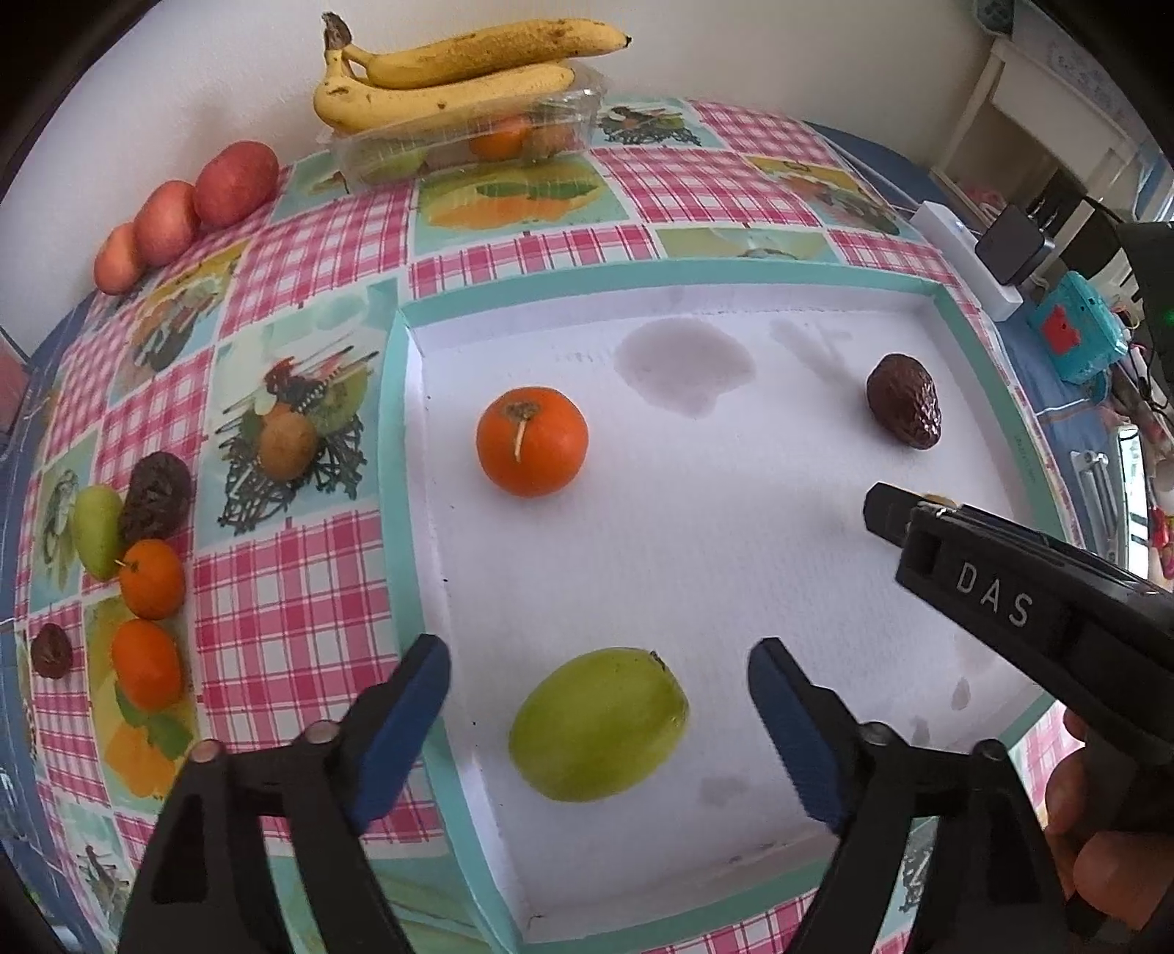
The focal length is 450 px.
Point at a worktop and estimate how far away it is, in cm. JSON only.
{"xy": [294, 573], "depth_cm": 14.5}
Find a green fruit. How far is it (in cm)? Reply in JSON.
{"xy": [599, 723], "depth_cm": 10.3}
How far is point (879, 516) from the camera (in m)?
0.14
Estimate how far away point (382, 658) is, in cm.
13.9
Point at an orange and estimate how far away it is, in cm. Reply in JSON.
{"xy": [533, 441], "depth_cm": 13.0}
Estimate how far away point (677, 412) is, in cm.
17.1
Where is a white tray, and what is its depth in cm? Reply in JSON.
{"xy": [734, 558], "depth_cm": 15.4}
